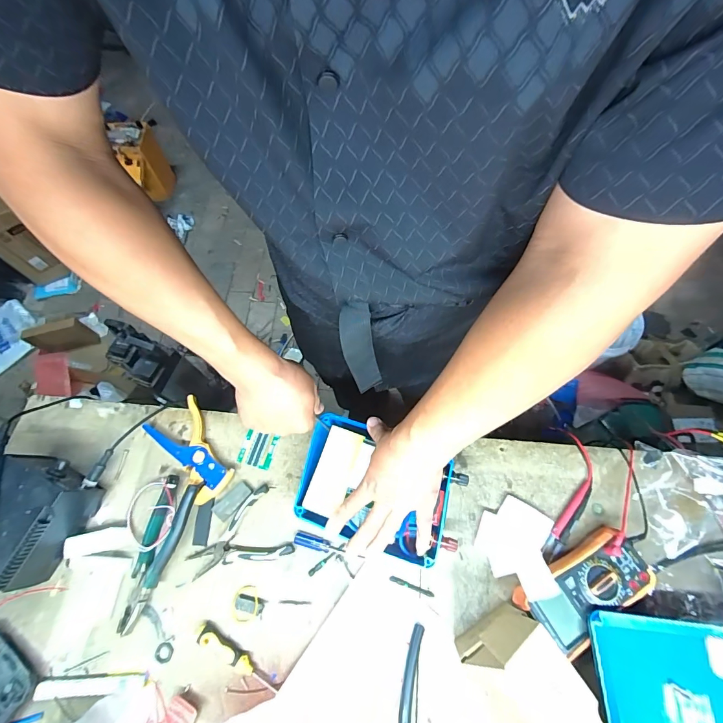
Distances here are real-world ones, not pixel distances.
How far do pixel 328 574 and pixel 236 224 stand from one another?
1623mm

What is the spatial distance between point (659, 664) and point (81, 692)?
71.8 centimetres

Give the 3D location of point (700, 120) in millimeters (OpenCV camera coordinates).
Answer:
(135, -96, 145)

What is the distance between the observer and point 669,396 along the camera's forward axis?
4.167ft

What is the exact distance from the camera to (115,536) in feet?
1.756

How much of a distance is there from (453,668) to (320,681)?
0.571 ft

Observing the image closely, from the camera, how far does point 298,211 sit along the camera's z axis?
9.12 inches

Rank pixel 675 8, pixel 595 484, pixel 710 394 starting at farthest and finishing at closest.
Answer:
pixel 710 394
pixel 595 484
pixel 675 8

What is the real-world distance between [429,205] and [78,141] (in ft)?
0.787

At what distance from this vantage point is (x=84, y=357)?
1.409 meters

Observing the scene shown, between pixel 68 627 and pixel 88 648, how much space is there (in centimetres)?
4.2

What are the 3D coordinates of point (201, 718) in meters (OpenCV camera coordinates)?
(-0.203, 0.452, 0.459)

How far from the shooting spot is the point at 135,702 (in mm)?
459

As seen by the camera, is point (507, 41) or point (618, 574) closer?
point (507, 41)

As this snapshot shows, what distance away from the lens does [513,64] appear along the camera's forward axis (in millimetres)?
140

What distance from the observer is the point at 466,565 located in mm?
518

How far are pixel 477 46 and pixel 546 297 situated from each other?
13.4 cm

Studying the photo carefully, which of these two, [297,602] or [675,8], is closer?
[675,8]

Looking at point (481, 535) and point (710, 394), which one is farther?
point (710, 394)

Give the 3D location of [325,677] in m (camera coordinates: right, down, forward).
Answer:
(-0.047, 0.410, 0.471)

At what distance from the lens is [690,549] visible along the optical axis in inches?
19.74

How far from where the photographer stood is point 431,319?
0.356 metres

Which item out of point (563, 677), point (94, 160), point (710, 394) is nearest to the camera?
point (94, 160)
